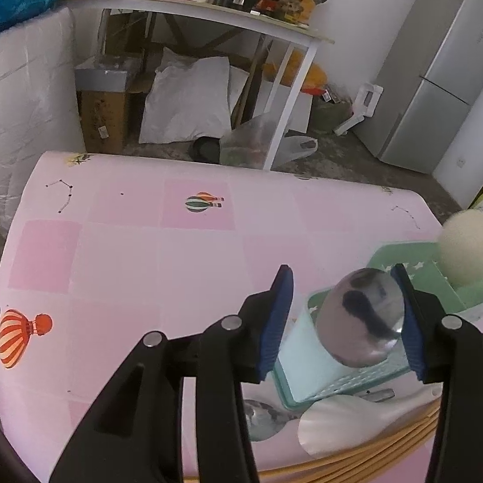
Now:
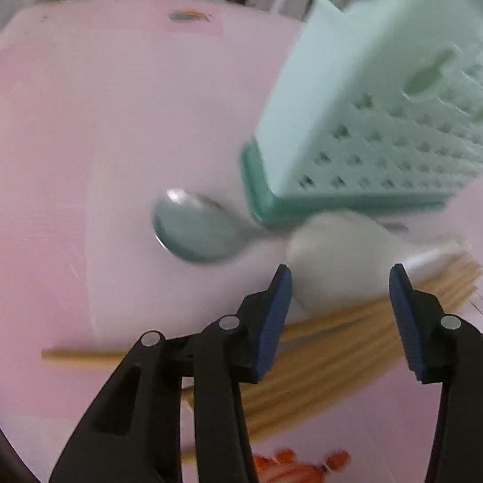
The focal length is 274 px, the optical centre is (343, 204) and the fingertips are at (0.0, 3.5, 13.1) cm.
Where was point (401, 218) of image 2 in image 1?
[391, 383]
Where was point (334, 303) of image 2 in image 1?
[332, 450]
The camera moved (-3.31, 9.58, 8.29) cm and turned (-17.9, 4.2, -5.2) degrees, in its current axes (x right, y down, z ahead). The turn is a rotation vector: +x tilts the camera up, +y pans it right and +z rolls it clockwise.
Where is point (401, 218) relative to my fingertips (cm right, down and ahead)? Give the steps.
In image 1: (391, 383)
Lens distortion: too large to triangulate
Depth ≈ 21.3 cm
Right of the camera = (x - centre x) * depth / focal length = (401 - 343) * 21.3 / 274 = 4.5 cm
Down from the camera = (y - centre y) * depth / focal length = (218 - 204) * 21.3 / 274 = 1.1 cm
From the fingertips = (right, down, depth) - fingertips = (4.5, 1.1, 21.3) - (0.0, 3.5, 13.1) = (4.5, -2.4, 8.2) cm
Between the fingers? no
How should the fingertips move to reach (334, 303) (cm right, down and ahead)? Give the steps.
In image 1: (332, 450)
Lens distortion: too large to triangulate
Depth ≈ 13.5 cm
Right of the camera ≈ -0.5 cm
Down from the camera ≈ 5.1 cm
From the fingertips = (right, down, depth) - fingertips = (-0.5, 5.1, 13.5) - (0.0, 3.5, 13.1) = (-0.5, 1.6, 0.4) cm
Between the fingers? maybe
